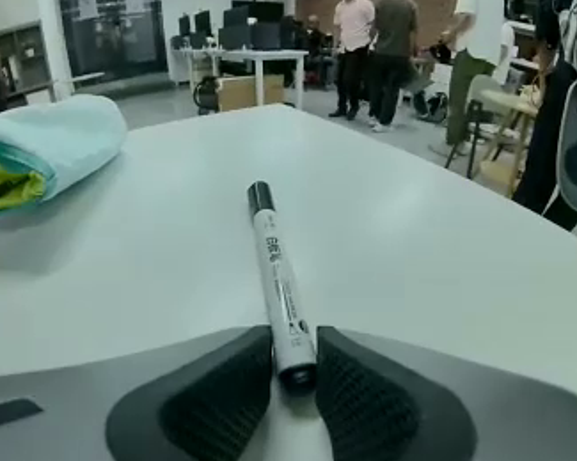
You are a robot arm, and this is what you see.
> How far is the pen at pixel (277,270) from where the picture was taken? I need it in mm. Just the number.
143
> What's the camera's distance to the spot at pixel (178,220)? I need it in mm. Just the number.
190
> How far is the pen at pixel (277,270) to the spot at pixel (185,261)? I need it in mm. Just the number.
59
